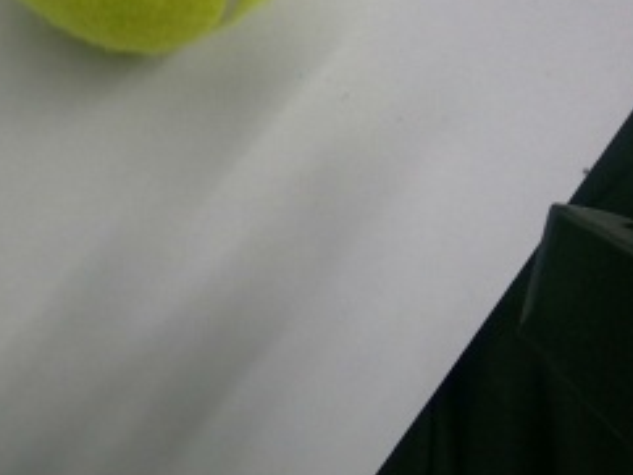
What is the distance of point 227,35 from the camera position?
14.2cm

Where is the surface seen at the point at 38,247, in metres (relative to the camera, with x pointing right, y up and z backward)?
(-0.063, -0.002, -0.121)

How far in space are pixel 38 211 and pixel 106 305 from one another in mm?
27

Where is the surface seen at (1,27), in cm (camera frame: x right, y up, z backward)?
(-7.1, 4.8, -11.9)

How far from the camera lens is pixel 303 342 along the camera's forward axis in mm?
147

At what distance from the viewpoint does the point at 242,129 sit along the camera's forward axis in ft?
0.467

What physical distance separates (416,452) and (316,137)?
99 millimetres

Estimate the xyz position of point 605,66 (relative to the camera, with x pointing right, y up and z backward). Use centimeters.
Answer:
(8.6, 5.2, -19.2)

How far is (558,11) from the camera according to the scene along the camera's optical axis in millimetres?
185

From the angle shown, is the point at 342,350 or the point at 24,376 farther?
the point at 342,350

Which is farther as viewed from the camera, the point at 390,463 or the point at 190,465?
the point at 390,463

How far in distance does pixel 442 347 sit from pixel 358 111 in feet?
0.224

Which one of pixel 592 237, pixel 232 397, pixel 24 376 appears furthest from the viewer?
pixel 232 397

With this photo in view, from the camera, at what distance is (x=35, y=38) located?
12.2 centimetres

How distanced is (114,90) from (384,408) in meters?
0.107

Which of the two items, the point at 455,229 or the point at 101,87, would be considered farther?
the point at 455,229

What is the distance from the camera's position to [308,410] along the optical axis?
0.146 m

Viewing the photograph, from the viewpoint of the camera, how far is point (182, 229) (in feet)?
0.442

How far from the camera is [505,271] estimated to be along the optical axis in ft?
0.568

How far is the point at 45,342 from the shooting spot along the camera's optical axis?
120 millimetres

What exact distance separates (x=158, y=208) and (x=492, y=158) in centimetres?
9.7

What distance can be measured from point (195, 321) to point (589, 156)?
0.426 ft

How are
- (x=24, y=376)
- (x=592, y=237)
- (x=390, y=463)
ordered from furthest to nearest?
(x=390, y=463) → (x=24, y=376) → (x=592, y=237)
